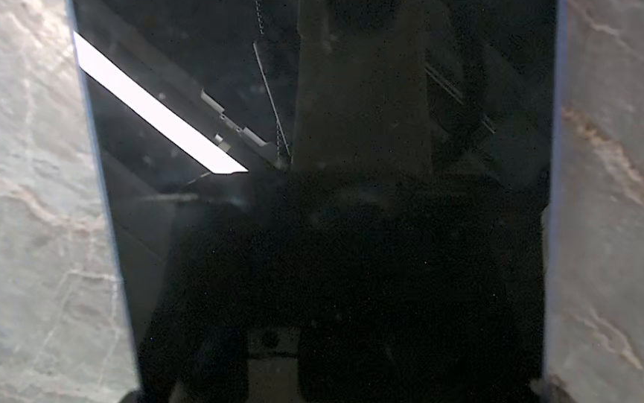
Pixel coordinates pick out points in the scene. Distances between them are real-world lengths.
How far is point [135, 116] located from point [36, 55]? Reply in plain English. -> distance from point [135, 116] to point [36, 55] is roughly 33 millimetres
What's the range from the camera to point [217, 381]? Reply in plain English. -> Measured from the camera, point [217, 381] is 93 millimetres away.
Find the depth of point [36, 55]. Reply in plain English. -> Looking through the camera, point [36, 55] is about 95 millimetres away.
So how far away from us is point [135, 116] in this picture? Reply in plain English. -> In camera coordinates, point [135, 116] has a depth of 79 millimetres.
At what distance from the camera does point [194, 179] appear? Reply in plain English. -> Point [194, 179] lies at roughly 82 millimetres from the camera.
